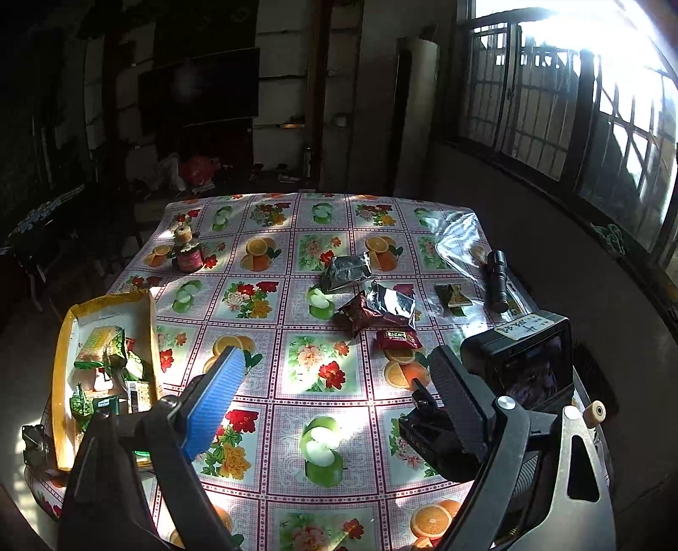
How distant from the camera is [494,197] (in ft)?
4.30

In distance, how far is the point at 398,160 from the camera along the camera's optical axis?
6.370ft

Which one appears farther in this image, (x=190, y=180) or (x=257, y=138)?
(x=257, y=138)

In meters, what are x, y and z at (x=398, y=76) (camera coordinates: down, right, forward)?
(-1.634, 0.496, 1.594)

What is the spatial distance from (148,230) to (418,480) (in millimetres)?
2594

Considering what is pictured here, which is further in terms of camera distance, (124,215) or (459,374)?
(124,215)

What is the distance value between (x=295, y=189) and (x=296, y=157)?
392mm

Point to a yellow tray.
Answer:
[64,339]

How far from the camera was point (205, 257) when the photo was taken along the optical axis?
506 mm

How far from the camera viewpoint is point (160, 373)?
0.28 meters

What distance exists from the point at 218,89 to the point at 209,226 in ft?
6.59

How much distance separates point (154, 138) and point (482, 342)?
289.7cm

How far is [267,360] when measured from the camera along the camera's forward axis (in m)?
0.33

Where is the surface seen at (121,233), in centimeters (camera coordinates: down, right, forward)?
(-31.5, -148.1, 132.2)

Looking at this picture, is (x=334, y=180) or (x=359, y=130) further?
(x=334, y=180)

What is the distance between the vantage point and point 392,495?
0.20m

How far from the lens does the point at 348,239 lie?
20.88 inches

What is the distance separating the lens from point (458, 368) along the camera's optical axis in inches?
3.47
